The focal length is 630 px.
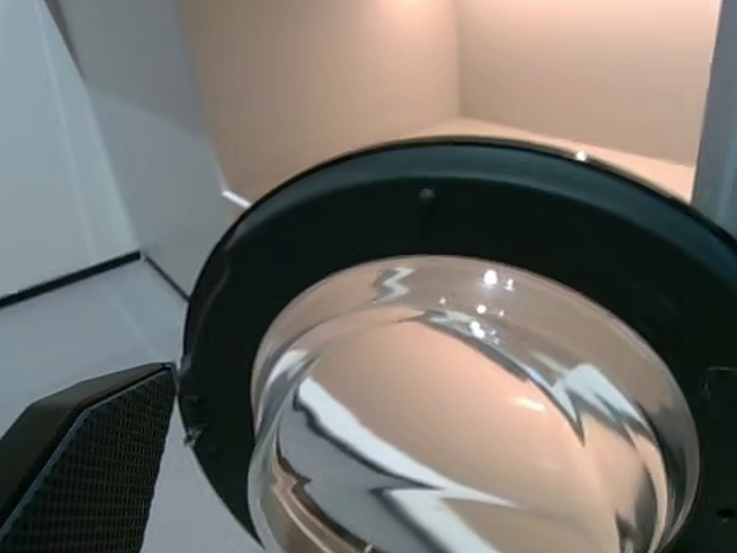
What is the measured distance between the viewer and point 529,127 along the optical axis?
109.4 cm

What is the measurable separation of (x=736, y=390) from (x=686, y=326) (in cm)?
23.1

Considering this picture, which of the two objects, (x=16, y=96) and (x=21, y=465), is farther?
(x=16, y=96)

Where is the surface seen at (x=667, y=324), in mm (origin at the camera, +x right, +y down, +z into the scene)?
(147, 24, 307)

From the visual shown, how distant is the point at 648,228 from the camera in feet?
0.946

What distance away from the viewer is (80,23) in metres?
1.267

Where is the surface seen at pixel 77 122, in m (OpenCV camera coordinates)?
(-0.675, -0.356, 1.491)

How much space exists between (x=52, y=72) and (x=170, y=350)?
67.2 cm

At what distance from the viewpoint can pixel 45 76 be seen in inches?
55.93

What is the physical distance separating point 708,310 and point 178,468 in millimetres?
896

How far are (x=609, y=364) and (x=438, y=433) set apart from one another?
0.099 meters

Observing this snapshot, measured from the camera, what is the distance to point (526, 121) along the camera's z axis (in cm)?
109.3

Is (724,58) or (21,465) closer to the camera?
(21,465)

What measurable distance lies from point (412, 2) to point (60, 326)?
1.059 m

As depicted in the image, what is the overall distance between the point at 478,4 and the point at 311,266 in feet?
2.887

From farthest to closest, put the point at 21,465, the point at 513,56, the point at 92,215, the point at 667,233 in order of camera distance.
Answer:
the point at 92,215 → the point at 513,56 → the point at 667,233 → the point at 21,465

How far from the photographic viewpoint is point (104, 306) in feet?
5.031

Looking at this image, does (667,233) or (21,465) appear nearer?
(21,465)

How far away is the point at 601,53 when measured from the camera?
93.3cm

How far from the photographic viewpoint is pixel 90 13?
1.182 meters

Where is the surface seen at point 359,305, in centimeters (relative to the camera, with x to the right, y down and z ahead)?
(-0.5, 1.6, 34.6)

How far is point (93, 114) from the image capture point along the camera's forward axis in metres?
1.494

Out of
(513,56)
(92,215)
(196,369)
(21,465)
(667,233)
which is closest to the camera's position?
(21,465)
